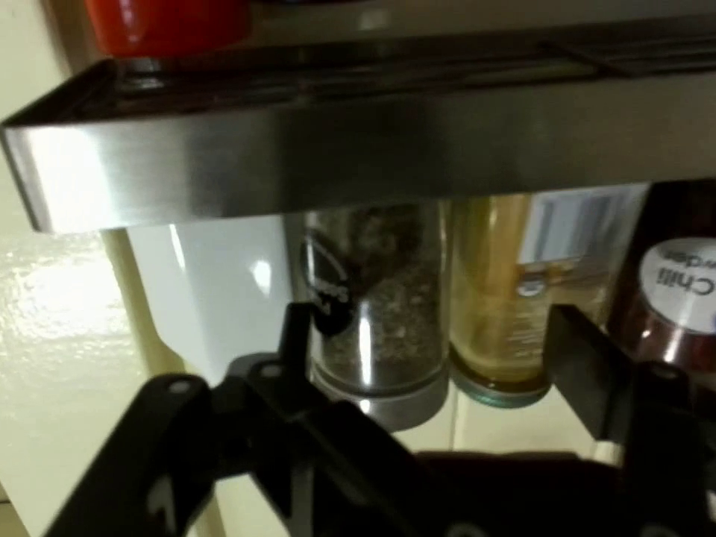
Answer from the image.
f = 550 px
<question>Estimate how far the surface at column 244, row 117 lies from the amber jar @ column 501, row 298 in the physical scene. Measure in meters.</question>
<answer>0.099 meters</answer>
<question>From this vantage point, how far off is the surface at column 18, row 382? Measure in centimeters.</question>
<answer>21.9 centimeters</answer>
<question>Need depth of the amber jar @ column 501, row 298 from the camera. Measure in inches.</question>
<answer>6.7 inches</answer>
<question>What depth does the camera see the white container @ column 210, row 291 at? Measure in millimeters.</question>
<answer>158 millimeters</answer>
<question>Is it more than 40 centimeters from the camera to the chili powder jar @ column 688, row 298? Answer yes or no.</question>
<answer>No</answer>
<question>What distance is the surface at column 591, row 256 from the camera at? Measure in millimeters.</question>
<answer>161 millimeters</answer>
